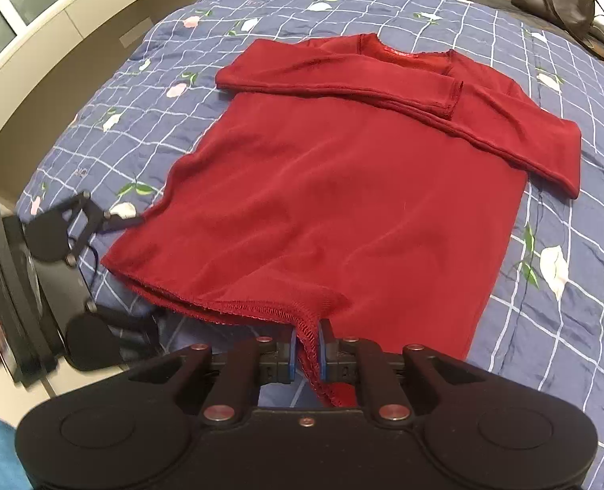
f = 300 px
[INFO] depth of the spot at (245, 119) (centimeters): 36.8
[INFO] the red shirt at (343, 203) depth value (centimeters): 28.9
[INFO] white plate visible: no
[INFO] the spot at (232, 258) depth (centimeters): 28.4
